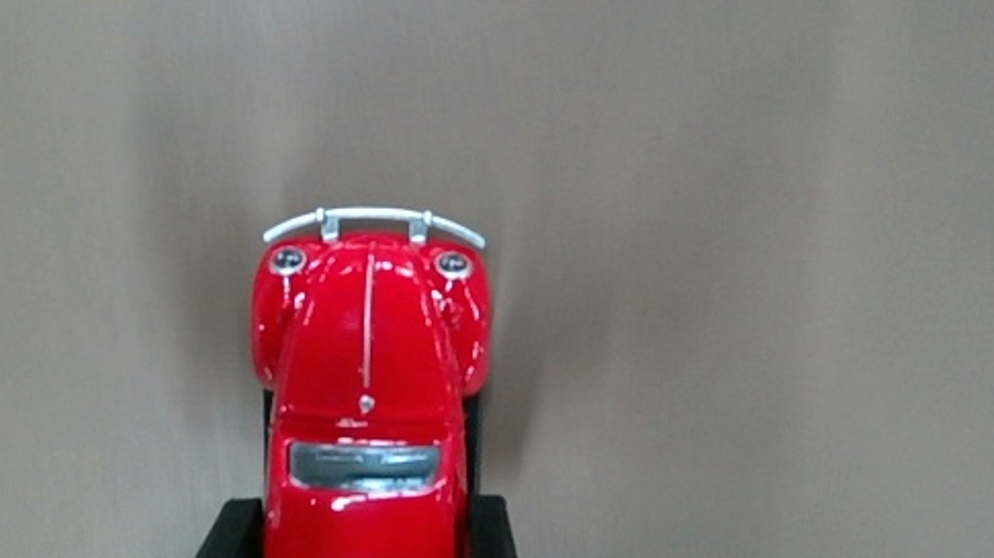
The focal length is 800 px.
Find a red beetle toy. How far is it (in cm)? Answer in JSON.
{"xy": [371, 323], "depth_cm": 14.1}
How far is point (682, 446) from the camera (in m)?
0.172
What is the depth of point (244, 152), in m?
0.160
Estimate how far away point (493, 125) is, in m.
0.161
